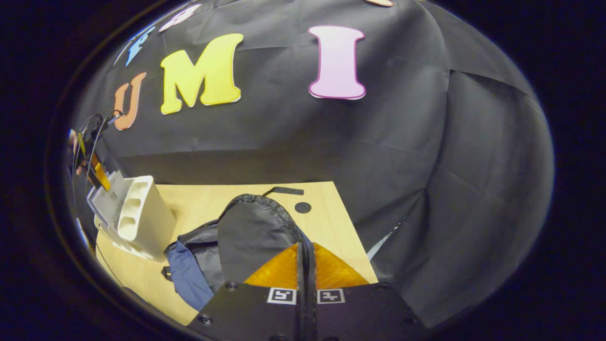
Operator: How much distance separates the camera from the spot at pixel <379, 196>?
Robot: 0.678 metres.
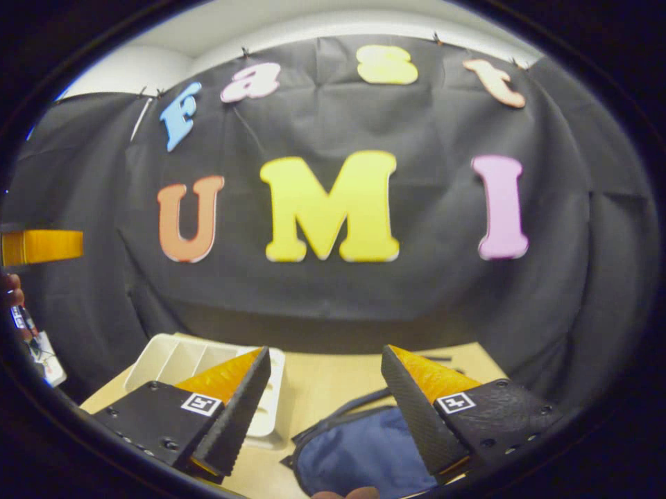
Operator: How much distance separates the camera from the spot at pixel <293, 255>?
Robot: 0.634 metres.
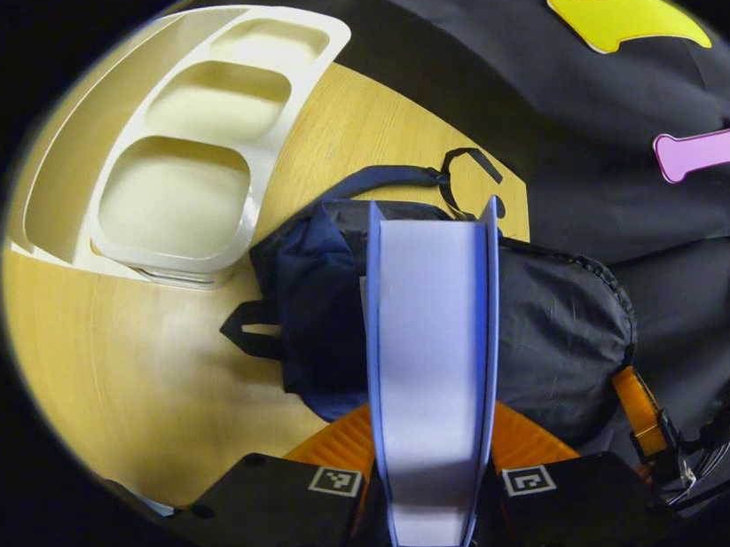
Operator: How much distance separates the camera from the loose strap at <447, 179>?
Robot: 0.391 metres.
